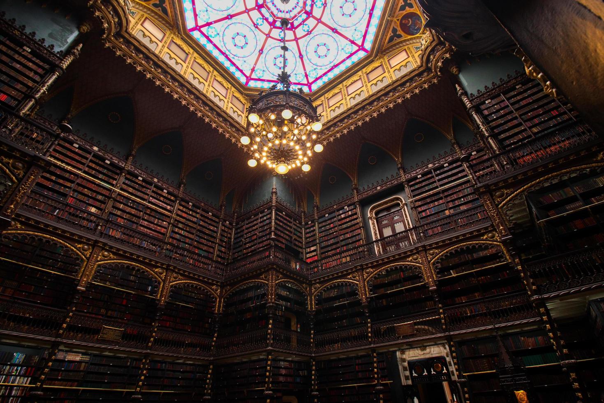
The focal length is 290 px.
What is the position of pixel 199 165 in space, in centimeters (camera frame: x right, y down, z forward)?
(-408, -142, 1173)

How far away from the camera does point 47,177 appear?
24.4 ft

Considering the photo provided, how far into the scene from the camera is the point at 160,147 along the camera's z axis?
10.7 meters

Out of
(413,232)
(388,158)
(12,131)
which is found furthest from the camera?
(388,158)

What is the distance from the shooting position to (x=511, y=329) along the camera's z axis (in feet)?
20.6

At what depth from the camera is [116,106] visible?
9547mm

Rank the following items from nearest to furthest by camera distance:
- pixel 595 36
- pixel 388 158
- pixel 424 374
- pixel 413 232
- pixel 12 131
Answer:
1. pixel 595 36
2. pixel 12 131
3. pixel 424 374
4. pixel 413 232
5. pixel 388 158

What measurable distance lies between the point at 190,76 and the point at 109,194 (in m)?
4.91

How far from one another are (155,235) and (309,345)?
5819 mm

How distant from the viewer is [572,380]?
197 inches

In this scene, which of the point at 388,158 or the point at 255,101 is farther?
the point at 388,158

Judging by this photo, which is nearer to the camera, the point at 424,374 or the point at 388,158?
the point at 424,374

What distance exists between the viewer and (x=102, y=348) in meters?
6.80

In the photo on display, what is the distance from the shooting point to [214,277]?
32.5ft

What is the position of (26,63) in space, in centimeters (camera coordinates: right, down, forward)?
(-608, -305, 649)

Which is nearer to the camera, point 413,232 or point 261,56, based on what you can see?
point 413,232

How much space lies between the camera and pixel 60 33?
23.7 feet

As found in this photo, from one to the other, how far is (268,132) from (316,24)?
7991 millimetres

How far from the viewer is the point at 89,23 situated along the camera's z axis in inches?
301

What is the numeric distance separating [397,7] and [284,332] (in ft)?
38.0

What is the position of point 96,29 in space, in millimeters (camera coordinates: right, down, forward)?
(-5501, -4614, 7902)

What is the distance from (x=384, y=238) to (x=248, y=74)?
28.7 ft

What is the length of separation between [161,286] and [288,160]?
5.49 meters
